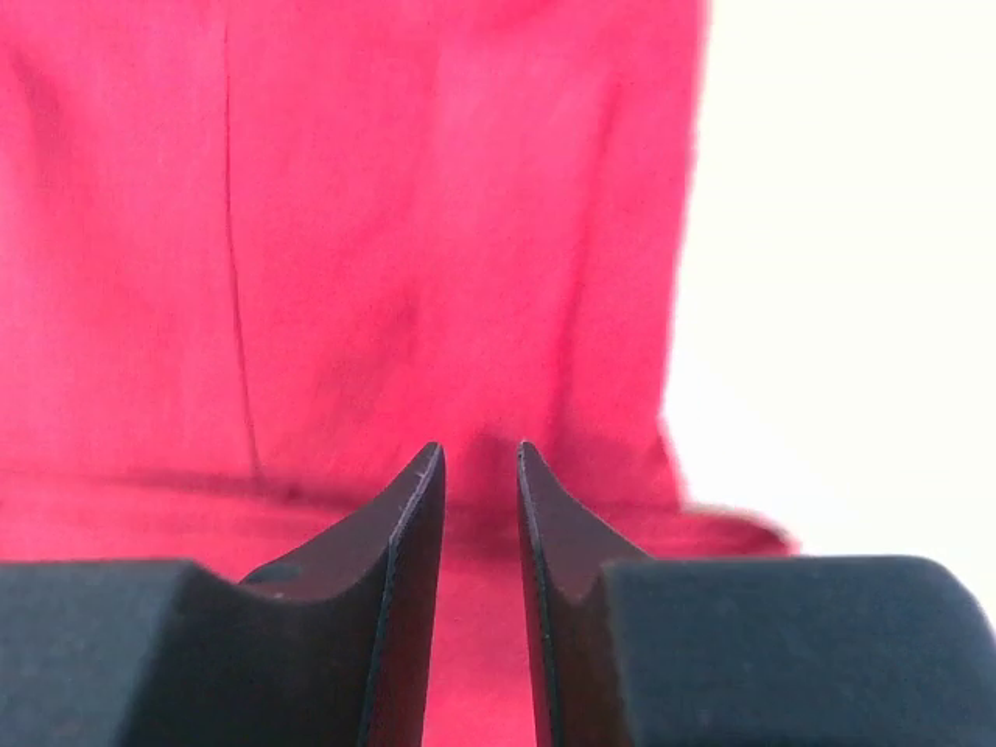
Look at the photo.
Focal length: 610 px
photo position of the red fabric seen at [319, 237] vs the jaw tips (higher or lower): Higher.
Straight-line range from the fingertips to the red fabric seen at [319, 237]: 8.9 centimeters.
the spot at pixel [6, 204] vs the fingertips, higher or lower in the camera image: Higher.
